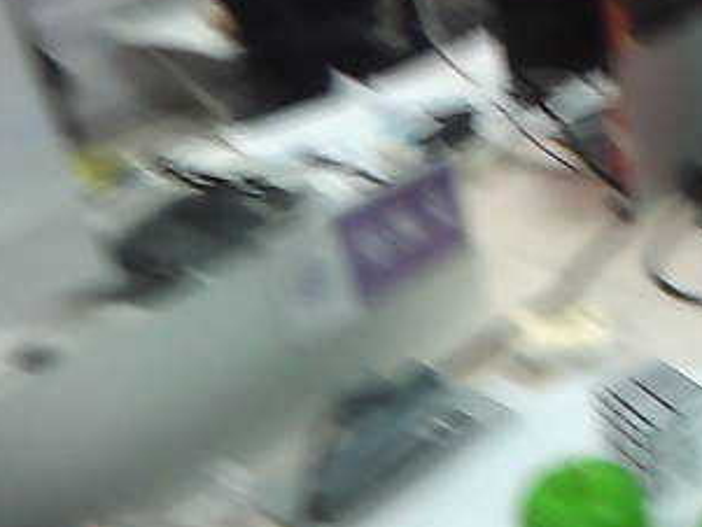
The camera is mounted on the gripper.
If I drew a straight line from the point at column 420, row 376 to the point at column 5, row 507, how long would it be, in centimeters?
about 27.4 cm
Of the two, the point at column 5, row 507 and the point at column 700, row 176, which is closest to the camera?
the point at column 5, row 507
Any idea how far the point at column 700, row 176 is from the point at column 675, row 255, in centimeters?
about 12.5 cm
Length of the straight line joining the point at column 605, row 486 and the point at column 143, row 378, in centimeters?
about 30.7 cm
In this picture, how far from the camera is the point at column 148, row 71, in centimeters?
about 384.2 cm
Determine whether the point at column 143, row 378 is located at a distance greater than 100 cm from the camera.
no
